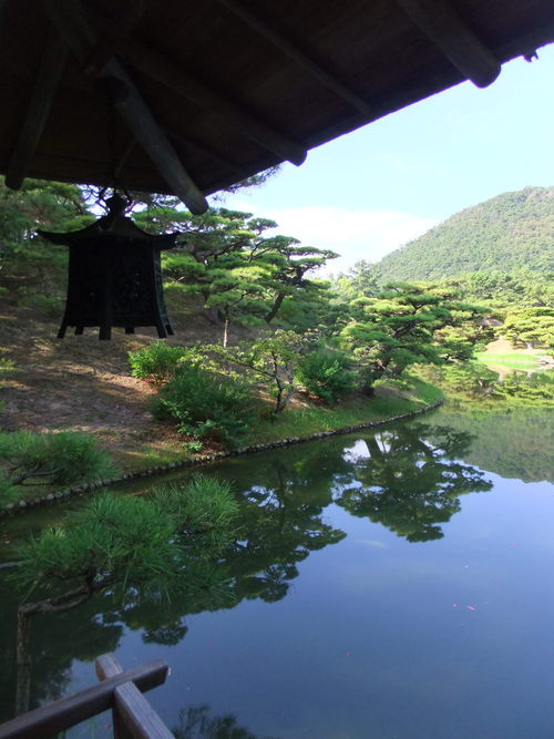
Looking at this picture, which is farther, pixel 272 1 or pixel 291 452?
pixel 291 452

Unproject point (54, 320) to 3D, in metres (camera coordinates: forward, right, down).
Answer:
(10.29, -4.96, -1.09)

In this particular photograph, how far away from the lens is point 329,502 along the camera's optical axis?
6.15m

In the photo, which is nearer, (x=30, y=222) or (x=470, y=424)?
(x=30, y=222)

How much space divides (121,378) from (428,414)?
7906mm

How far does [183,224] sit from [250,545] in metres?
8.07

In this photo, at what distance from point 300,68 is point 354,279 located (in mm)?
38015

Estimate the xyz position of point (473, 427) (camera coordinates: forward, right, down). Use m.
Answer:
(10.89, 4.64, 1.36)

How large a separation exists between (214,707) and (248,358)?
6.73m

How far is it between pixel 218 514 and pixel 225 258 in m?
9.01

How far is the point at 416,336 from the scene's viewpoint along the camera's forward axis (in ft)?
38.7

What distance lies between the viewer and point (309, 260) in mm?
11867

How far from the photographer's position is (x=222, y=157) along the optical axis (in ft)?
5.65

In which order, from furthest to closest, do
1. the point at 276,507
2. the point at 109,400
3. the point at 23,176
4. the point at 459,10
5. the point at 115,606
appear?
the point at 109,400 > the point at 276,507 > the point at 115,606 > the point at 23,176 > the point at 459,10

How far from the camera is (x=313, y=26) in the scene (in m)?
1.11

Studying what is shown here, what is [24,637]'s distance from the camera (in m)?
2.04

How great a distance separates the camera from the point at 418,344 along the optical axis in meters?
11.3

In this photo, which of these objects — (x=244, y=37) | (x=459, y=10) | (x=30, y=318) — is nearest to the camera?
(x=459, y=10)

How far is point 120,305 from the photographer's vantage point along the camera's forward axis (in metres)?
1.58

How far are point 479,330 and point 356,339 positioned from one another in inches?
307

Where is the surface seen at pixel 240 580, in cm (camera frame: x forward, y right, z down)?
(412, -32, 188)

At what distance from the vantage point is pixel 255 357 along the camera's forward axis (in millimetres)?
8844

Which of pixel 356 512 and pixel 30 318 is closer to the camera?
pixel 356 512
